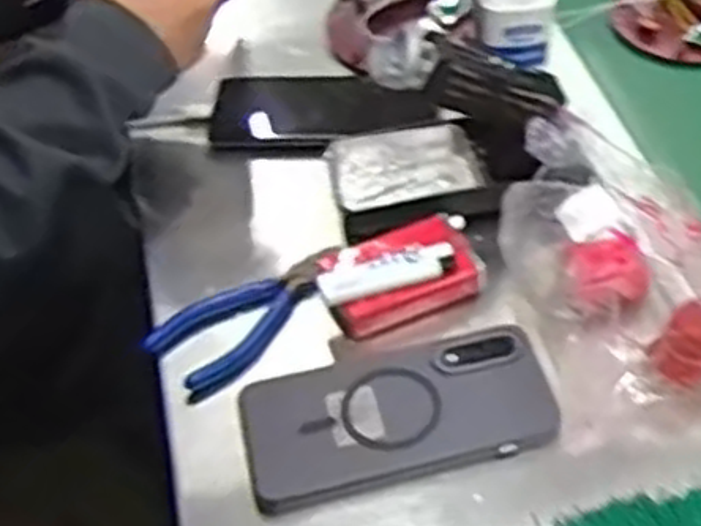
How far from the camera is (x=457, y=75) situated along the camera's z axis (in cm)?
61.2

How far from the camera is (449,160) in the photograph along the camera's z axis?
28.01 inches

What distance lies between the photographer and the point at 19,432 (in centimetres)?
92.6

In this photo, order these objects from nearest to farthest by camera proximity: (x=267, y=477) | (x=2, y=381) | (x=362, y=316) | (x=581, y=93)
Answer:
(x=267, y=477)
(x=362, y=316)
(x=581, y=93)
(x=2, y=381)

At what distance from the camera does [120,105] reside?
68.7 cm

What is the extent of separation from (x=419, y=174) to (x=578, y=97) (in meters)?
0.15

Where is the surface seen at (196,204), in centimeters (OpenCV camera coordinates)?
(-10.1, -3.9, 72.1)

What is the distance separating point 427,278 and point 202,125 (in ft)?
0.79

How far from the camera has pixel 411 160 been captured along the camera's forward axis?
0.71 meters

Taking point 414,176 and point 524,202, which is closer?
point 524,202

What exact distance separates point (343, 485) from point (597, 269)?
17.6 cm

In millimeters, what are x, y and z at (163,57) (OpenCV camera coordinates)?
(-118, -133, 698)

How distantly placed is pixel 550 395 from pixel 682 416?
8.1cm

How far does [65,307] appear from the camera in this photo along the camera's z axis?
2.909 ft

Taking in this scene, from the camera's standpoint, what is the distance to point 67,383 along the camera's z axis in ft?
3.01

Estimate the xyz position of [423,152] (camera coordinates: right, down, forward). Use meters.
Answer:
(0.051, -0.077, 0.711)

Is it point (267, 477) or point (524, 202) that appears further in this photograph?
point (524, 202)

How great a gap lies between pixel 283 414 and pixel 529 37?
1.009ft

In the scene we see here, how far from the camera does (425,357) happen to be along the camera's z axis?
580 millimetres

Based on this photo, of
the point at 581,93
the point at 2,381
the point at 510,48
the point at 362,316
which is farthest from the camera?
the point at 2,381

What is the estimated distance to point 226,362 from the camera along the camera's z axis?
59.6cm

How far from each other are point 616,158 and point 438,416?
0.20m
